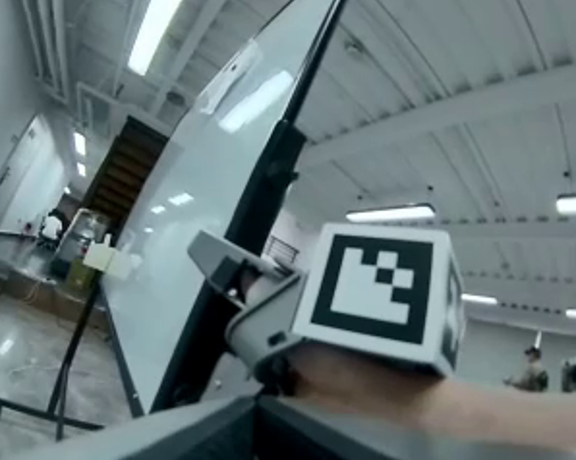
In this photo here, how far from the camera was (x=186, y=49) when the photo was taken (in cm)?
210.7

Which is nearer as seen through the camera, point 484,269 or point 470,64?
point 470,64

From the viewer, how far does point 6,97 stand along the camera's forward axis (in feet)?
6.88

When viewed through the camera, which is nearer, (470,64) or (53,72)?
(470,64)

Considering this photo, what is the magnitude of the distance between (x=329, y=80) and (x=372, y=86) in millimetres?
328

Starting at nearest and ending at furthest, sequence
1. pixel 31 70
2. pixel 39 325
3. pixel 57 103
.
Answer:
pixel 39 325 < pixel 31 70 < pixel 57 103

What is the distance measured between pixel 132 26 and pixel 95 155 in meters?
3.27

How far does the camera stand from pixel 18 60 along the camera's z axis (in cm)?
196.6

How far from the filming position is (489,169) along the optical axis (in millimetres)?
2366

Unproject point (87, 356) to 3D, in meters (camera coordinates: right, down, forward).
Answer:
(-1.628, 1.039, 1.910)

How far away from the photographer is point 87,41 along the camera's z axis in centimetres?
230.9

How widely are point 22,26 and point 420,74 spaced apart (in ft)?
10.97

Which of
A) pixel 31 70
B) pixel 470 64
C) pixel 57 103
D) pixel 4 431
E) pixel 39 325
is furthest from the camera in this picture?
pixel 57 103

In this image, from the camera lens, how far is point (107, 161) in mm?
3853

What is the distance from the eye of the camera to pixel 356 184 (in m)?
3.50

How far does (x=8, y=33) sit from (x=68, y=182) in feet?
11.56

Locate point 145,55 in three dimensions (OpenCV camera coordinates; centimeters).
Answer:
(-107.6, -142.4, 197.5)

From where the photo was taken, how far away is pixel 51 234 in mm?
4651

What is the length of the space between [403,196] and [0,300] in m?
4.37

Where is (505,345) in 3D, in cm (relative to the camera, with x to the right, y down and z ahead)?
(397.9, 195.7, 451.3)

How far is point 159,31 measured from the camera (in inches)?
67.97

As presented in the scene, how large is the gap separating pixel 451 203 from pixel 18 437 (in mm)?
3941

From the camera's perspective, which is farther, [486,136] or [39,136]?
[39,136]
